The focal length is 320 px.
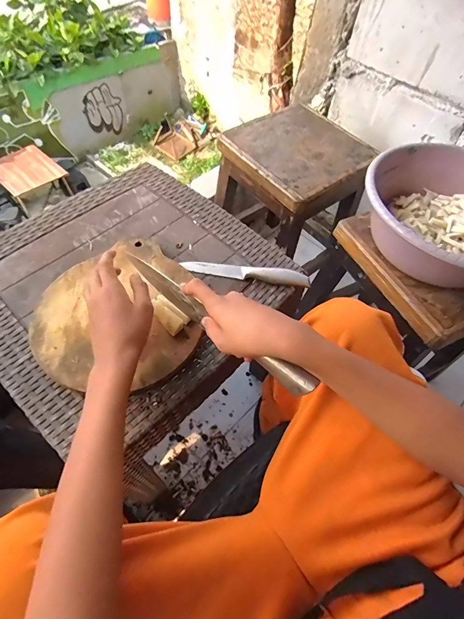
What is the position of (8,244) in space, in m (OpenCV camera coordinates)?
(-0.387, -0.112, 0.561)

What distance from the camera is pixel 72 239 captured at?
1.876ft

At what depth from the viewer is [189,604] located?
0.313 m

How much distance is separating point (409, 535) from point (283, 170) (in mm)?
661

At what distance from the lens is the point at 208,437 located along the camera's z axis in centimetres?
82.5

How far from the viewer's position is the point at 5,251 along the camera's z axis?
0.551 metres

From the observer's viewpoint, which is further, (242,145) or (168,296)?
(242,145)

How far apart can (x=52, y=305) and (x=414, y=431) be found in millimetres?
493

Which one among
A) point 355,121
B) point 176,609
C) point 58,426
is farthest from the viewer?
point 355,121

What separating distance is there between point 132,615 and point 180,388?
0.728ft

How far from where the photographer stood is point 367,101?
0.931 m

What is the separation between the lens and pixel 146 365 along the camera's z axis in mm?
432

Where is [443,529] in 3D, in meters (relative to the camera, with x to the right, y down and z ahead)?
(0.236, 0.245, 0.362)

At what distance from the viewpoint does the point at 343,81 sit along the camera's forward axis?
941 mm

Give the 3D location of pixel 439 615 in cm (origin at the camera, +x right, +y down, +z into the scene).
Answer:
(18.1, 26.7, 28.3)

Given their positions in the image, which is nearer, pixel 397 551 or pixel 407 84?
pixel 397 551

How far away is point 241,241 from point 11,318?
0.385 metres

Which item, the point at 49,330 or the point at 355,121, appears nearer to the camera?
the point at 49,330

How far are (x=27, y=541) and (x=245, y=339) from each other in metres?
0.266

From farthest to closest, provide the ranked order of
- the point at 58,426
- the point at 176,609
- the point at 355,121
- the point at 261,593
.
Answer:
1. the point at 355,121
2. the point at 58,426
3. the point at 261,593
4. the point at 176,609

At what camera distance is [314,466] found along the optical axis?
1.290 ft

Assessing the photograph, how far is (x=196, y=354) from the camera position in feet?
1.528

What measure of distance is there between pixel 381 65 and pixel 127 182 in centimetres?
73.9
